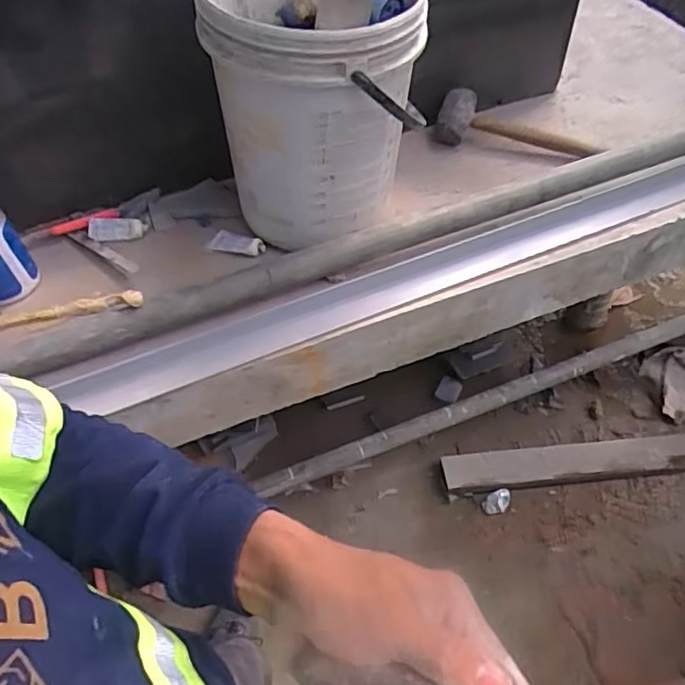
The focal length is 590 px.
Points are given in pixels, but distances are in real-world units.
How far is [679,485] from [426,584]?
1481 millimetres

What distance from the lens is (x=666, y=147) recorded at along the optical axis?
1011 mm

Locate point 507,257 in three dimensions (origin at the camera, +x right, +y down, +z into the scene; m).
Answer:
(0.268, -0.136, 0.955)

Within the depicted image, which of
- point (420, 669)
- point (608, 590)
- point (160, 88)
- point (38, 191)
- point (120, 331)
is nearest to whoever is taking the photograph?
point (420, 669)

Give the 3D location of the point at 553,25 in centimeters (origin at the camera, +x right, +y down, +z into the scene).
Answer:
(45.6, -68.0, 129.7)

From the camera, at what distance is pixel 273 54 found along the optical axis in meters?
0.734

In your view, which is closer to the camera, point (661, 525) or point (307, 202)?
point (307, 202)

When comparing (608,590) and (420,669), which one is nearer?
(420,669)

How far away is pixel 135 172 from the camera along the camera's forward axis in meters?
1.117

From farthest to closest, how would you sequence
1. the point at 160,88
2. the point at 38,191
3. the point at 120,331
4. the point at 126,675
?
the point at 38,191 > the point at 160,88 > the point at 120,331 > the point at 126,675

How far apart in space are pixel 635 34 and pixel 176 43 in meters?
1.063

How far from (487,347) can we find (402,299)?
35.15 inches

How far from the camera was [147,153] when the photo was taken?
108.5 centimetres

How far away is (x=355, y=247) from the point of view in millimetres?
933

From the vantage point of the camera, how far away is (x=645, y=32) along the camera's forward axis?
1346mm

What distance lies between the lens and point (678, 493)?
1455 mm

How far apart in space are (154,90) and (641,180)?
0.815 meters

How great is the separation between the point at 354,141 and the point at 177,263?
36.5 centimetres

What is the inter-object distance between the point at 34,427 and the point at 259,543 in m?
0.155

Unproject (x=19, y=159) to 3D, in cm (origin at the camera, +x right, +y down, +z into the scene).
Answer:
(-57.1, -32.2, 108.7)

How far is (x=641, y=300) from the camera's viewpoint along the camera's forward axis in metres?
1.922

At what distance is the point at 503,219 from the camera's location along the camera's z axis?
96.7 centimetres
